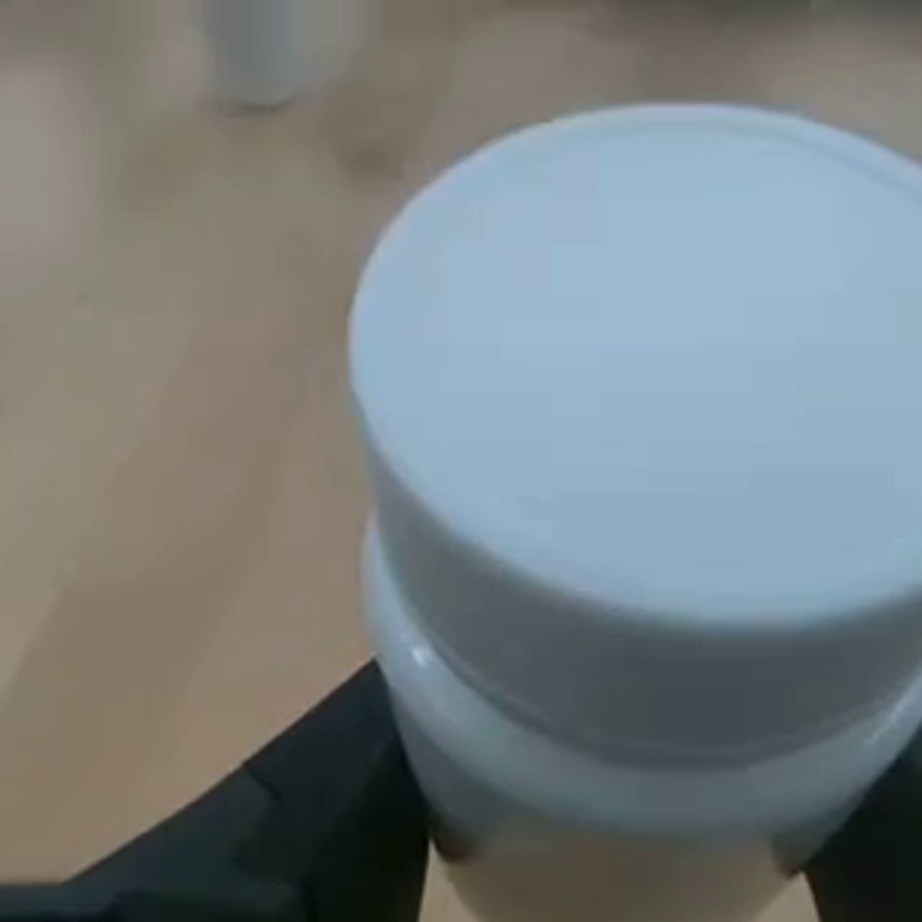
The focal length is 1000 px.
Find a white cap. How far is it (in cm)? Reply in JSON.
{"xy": [718, 369], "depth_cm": 5.0}
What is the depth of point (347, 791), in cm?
7.2
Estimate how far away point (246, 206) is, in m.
0.380
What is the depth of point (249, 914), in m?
0.055
